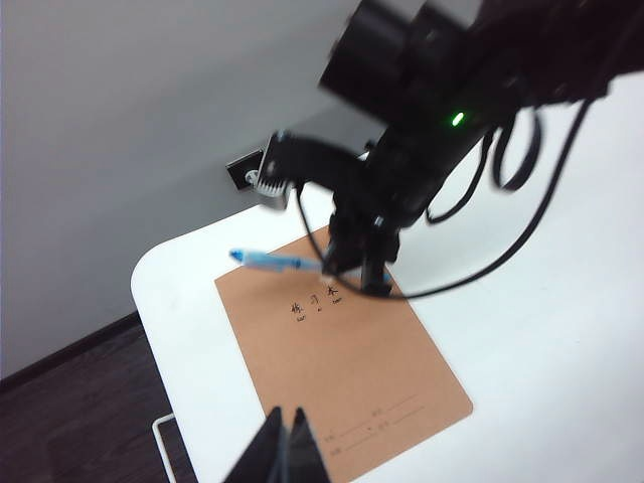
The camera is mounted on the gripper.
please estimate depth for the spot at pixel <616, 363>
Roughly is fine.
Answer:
42 cm
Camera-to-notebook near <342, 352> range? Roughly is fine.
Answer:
46 cm
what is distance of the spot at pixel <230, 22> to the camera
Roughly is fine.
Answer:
72 cm
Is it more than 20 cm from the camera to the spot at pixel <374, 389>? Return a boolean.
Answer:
true
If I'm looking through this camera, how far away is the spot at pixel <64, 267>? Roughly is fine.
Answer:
99 cm
